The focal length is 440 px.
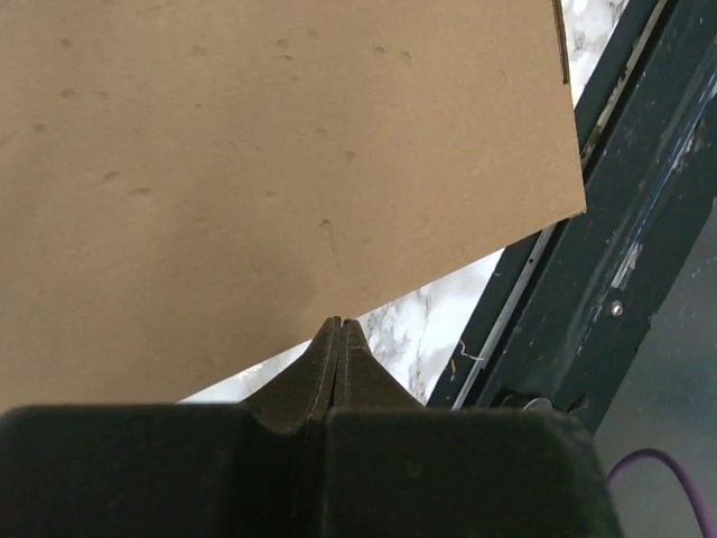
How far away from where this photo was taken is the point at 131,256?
145mm

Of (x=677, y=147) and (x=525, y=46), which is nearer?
(x=525, y=46)

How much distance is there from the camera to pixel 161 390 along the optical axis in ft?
0.523

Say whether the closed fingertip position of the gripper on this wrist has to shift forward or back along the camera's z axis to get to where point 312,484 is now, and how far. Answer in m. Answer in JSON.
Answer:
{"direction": "back", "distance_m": 0.096}

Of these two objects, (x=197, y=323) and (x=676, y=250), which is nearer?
(x=197, y=323)

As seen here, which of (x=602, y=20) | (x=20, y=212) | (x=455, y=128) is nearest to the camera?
(x=20, y=212)

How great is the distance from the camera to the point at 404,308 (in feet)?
0.866

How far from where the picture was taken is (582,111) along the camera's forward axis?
279mm

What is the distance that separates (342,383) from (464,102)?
5.30 inches

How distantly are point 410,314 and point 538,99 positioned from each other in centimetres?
13.5

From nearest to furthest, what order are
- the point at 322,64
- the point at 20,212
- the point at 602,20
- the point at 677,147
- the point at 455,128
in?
1. the point at 20,212
2. the point at 322,64
3. the point at 455,128
4. the point at 602,20
5. the point at 677,147

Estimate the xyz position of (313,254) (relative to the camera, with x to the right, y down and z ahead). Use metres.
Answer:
(-0.019, -0.007, 0.170)

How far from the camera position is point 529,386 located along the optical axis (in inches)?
12.41

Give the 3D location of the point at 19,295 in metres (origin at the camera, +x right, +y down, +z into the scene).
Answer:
(-0.106, 0.006, 0.134)

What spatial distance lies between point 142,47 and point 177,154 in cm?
3.3

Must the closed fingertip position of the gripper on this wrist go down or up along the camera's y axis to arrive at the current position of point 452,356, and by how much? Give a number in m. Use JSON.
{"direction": "down", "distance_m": 0.035}

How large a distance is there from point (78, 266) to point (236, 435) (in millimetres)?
131

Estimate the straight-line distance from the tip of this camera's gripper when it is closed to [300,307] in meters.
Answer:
0.030

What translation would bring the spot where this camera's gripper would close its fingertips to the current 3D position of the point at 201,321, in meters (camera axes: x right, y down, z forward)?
(-0.051, -0.002, 0.007)

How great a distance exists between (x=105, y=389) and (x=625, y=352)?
13.88 inches

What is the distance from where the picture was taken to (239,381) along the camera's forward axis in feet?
0.780

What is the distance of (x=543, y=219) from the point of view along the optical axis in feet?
0.675

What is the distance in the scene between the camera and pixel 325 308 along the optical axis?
0.580ft

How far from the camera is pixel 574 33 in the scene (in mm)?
260

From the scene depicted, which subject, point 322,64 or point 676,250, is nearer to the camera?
point 322,64

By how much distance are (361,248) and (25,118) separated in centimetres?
11.6

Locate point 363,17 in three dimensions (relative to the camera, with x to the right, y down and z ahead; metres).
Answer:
(0.001, -0.092, 0.156)
